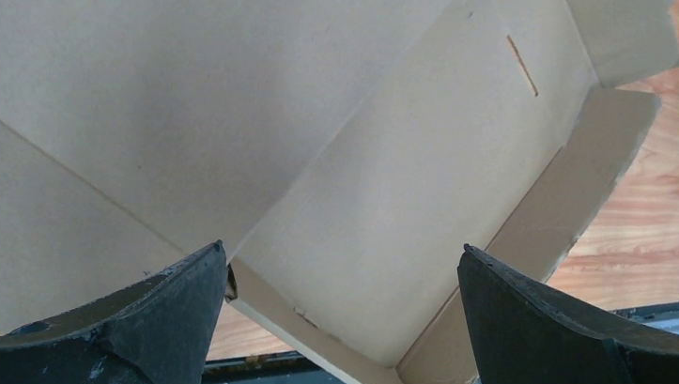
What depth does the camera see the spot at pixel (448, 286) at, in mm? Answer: 334 millimeters.
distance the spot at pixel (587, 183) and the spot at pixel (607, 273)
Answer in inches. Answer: 7.3 inches.
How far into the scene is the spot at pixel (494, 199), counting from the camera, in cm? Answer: 33.8 centimeters.
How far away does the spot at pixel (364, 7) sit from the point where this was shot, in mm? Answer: 251 millimeters.
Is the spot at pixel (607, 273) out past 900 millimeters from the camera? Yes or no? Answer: No.
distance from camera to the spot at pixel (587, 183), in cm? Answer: 32.5 centimeters.
